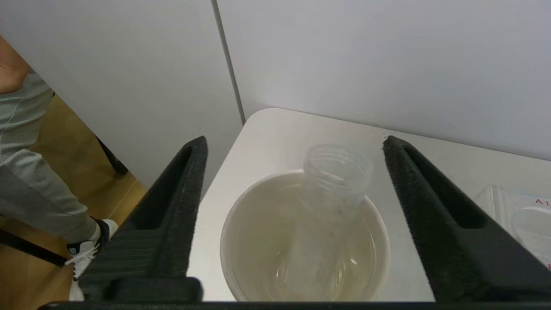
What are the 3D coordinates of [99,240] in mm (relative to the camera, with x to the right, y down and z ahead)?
(-617, 310, 982)

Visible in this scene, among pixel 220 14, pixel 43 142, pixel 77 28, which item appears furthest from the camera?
pixel 43 142

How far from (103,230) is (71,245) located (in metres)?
0.11

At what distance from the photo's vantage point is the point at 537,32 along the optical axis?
19.0cm

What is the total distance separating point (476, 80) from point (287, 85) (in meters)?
0.17

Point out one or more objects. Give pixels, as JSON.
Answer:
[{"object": "empty clear test tube", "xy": [335, 180]}]

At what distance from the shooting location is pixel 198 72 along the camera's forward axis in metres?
0.34

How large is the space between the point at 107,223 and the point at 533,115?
49.00 inches

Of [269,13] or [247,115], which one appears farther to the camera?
[247,115]

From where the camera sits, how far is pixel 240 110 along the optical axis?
37.1 cm

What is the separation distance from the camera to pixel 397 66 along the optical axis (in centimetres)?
24.3

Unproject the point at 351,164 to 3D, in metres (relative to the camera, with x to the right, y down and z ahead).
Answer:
(0.081, 0.012, 0.288)

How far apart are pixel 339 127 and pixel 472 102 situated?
123 mm

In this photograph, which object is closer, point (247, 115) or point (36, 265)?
point (247, 115)

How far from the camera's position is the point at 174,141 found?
20.88 inches

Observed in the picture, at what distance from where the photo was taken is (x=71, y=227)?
35.33 inches

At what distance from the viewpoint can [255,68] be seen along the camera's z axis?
30.0 centimetres

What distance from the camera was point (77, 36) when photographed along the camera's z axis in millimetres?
377
